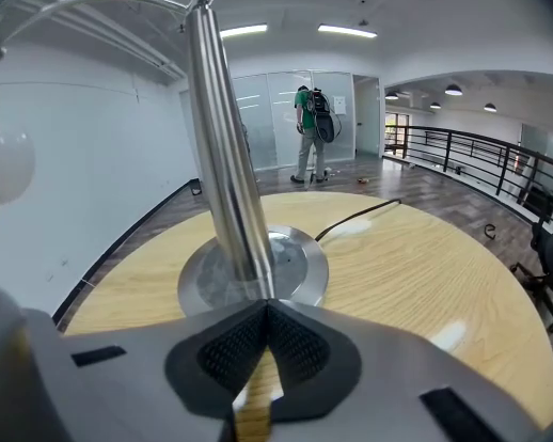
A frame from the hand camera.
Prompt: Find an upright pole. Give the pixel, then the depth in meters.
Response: (226,164), 0.10 m

